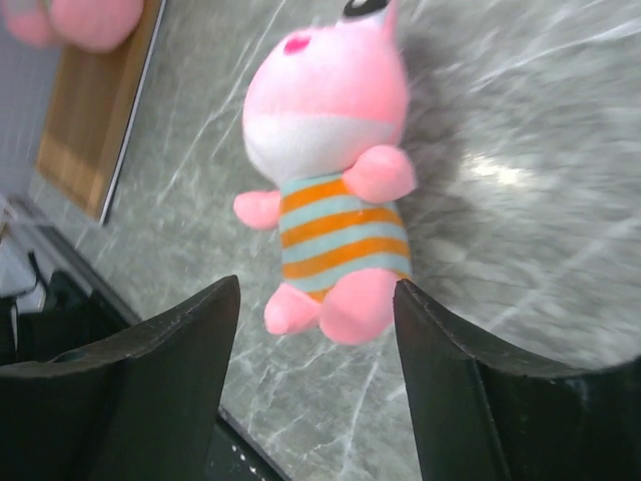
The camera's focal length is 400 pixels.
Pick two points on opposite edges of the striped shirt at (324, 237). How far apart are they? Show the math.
Real span ≈ 6.9 cm
Opposite edges: (281, 246), (401, 223)
Span in the image = √((401 − 281)² + (246 − 223)²) = 122 px
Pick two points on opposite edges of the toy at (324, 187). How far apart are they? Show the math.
Real span ≈ 16.3 cm
Opposite edges: (317, 325), (334, 26)
Span in the image = √((334 − 317)² + (325 − 26)²) = 299 px
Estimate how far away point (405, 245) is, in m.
0.212
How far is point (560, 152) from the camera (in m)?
0.209
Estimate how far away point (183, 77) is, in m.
0.387
